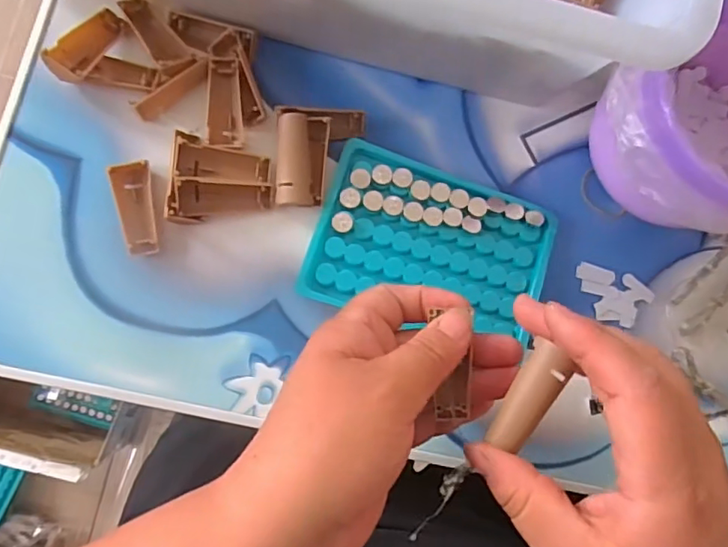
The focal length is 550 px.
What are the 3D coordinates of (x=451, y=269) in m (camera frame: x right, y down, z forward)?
(0.050, -0.002, 0.310)

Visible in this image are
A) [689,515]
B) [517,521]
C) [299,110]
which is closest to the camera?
[689,515]

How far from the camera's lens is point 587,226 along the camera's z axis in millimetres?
327

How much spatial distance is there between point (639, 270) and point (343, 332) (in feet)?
0.669

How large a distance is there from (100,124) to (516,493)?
281 mm

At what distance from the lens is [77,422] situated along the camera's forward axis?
753mm

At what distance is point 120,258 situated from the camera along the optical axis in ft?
0.982

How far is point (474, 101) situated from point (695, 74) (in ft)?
0.434

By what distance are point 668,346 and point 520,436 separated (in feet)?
0.476

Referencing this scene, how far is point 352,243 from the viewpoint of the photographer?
30.7cm

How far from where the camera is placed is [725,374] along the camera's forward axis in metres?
0.325

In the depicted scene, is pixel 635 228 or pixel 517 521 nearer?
pixel 517 521

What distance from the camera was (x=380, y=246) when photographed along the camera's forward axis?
1.011 feet

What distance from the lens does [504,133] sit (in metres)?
0.328

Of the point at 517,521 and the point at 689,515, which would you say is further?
the point at 517,521

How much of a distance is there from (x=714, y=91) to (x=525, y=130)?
114 mm

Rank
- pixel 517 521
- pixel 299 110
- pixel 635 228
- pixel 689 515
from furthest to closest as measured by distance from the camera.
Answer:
pixel 635 228 > pixel 299 110 > pixel 517 521 > pixel 689 515

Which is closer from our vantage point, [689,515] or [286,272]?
[689,515]

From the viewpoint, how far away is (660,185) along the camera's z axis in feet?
0.860

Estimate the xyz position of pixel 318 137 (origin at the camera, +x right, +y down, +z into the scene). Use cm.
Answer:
(-2.5, -7.6, 30.3)

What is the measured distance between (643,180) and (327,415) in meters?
0.194

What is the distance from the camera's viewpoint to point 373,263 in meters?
0.306

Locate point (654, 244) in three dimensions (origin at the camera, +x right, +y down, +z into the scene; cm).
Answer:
(17.9, -1.8, 32.9)
